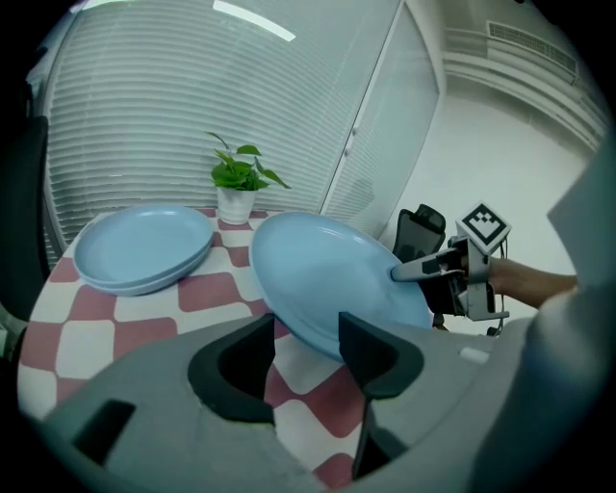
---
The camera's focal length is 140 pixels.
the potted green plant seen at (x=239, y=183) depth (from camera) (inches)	11.4
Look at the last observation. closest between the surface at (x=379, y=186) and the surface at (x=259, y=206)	surface at (x=259, y=206)
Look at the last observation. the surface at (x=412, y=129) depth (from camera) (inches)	33.7
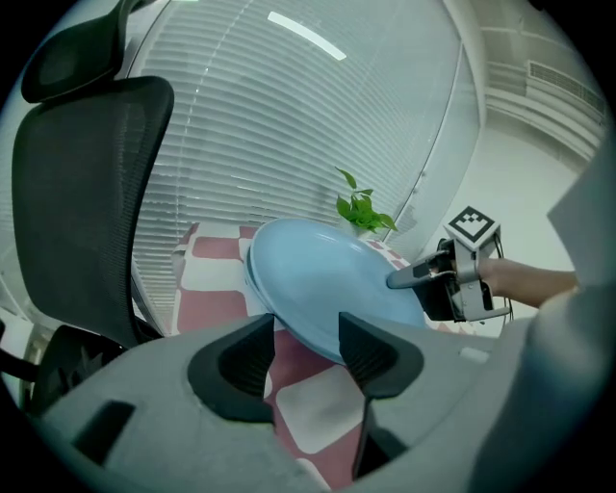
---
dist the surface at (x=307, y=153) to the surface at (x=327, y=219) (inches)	9.6
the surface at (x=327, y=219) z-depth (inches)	21.1
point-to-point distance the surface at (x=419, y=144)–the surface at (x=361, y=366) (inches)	34.0
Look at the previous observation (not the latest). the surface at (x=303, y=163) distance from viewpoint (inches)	21.8
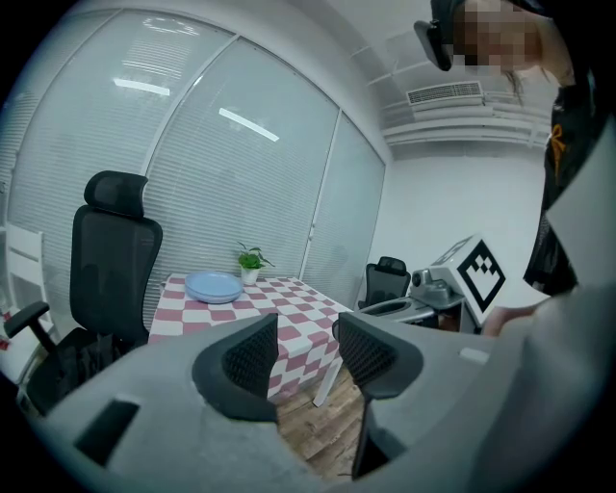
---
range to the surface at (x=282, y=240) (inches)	40.4
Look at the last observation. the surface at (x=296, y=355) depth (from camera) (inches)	14.7
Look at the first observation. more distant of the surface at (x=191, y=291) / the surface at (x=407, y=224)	surface at (x=407, y=224)
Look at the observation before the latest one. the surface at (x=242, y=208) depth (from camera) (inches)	14.6
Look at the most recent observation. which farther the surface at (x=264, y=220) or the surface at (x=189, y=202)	surface at (x=264, y=220)
